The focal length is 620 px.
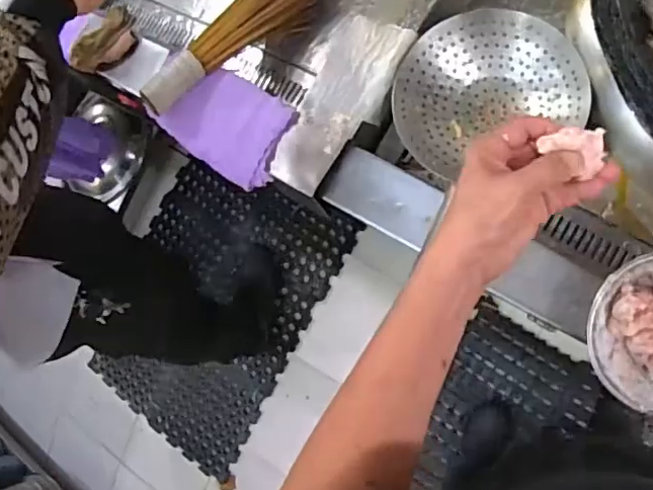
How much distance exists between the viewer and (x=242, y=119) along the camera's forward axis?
798 millimetres

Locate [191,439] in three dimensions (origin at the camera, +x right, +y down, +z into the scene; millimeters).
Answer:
(-381, 494, 1577)

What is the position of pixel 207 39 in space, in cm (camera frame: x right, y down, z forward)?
(-17.8, -27.6, 82.0)

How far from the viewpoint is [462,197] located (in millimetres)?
447

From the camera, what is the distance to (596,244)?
27.88 inches

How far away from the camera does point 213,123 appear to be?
81.5cm

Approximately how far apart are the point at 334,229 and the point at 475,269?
1.11m

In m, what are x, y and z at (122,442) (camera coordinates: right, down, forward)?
(-0.609, 0.527, 1.640)

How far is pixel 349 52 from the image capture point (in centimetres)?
78.1

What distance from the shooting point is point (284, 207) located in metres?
1.56

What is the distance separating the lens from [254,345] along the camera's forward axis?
1.53m

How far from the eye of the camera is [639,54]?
58.1 centimetres

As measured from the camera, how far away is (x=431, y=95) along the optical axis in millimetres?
768
